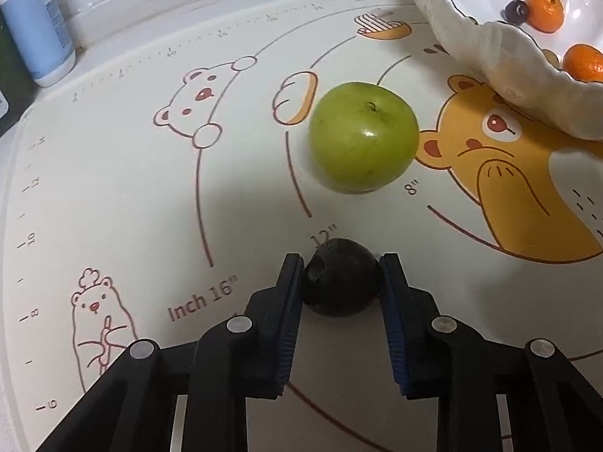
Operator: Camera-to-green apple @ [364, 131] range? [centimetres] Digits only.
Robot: 12.7
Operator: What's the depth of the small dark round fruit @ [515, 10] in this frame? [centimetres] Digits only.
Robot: 27.0
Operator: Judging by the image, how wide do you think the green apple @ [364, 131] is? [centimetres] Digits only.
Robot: 4.6
